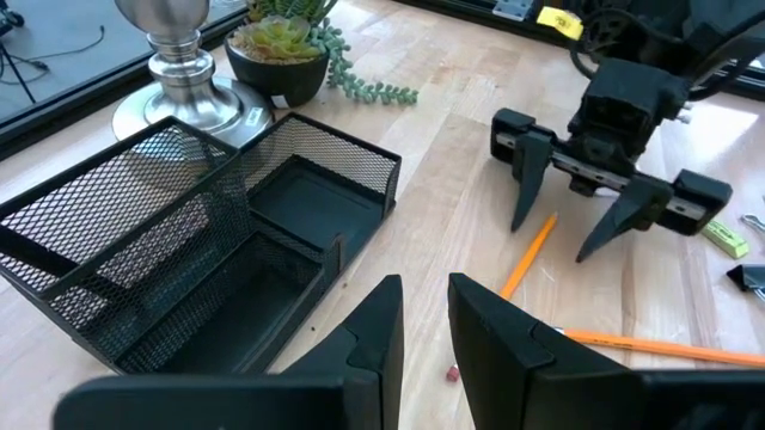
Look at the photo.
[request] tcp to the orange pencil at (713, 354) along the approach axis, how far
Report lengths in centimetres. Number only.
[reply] 11.7
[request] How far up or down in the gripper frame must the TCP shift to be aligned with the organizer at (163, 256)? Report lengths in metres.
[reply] down: 0.028
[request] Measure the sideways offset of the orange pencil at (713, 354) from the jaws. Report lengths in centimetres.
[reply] right: 21.2
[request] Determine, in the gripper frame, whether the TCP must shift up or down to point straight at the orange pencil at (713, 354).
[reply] down
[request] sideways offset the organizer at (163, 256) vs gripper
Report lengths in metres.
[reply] left: 0.122
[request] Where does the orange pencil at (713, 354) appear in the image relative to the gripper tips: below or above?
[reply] below
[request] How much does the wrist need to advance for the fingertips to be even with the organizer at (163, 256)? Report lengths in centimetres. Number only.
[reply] 7.8
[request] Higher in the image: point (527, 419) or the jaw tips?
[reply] the jaw tips
